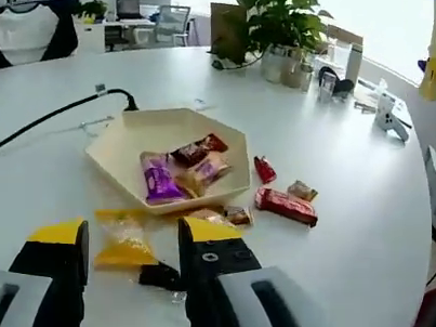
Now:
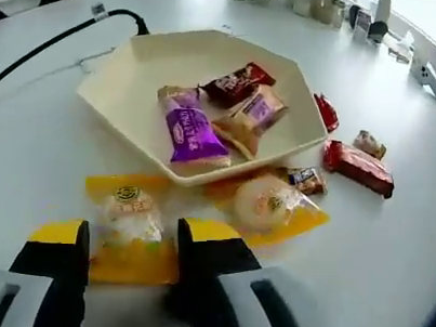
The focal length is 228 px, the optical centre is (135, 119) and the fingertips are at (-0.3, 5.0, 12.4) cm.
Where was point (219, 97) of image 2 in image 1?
[182, 160]
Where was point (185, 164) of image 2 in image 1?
[155, 201]
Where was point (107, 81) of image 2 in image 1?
[106, 145]
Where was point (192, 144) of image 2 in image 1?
[159, 190]
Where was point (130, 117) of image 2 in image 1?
[121, 170]
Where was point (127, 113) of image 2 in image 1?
[118, 167]
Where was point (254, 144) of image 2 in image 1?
[202, 191]
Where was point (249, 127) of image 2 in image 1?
[198, 180]
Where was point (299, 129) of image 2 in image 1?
[235, 182]
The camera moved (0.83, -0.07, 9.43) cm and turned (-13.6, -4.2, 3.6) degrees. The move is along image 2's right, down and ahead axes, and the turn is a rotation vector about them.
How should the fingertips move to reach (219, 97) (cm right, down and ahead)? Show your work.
Same point in image 1: (182, 160)
Lens distortion: too large to triangulate
Depth ≈ 18.7 cm
Right of the camera ≈ 7.2 cm
Down from the camera ≈ -1.8 cm
Offset = (right, down, depth) − fingertips = (7.2, -1.8, 18.7) − (-0.3, 5.0, 12.4) = (7.5, -6.8, 6.3) cm
Between the fingers? no
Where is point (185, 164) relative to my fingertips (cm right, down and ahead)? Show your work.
Same point in image 1: (155, 201)
Lens distortion: too large to triangulate
Depth ≈ 14.0 cm
Right of the camera = (x − centre x) × depth / focal length = (185 − 135) × 14.0 / 228 = 3.1 cm
Down from the camera = (y − centre y) × depth / focal length = (164 − 119) × 14.0 / 228 = 2.8 cm
Offset = (right, down, depth) − fingertips = (3.1, 2.8, 14.0) − (-0.3, 5.0, 12.4) = (3.4, -2.2, 1.6) cm
Between the fingers? no
